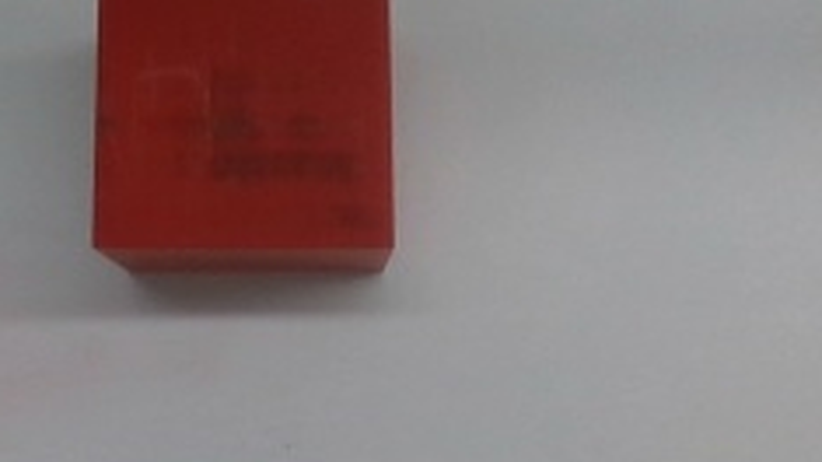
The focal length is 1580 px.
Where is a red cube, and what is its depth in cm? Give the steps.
Pixel: (239, 43)
Edge pixels: (99, 117), (390, 117)
Size in pixels = 390 - 99 = 291 px
True size: about 4.9 cm
Depth = focal length * true size / size in pixels = 1580 * 4.9 / 291 = 26.6 cm
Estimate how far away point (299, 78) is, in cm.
26.9
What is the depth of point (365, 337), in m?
0.309
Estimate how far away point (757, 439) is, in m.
0.300
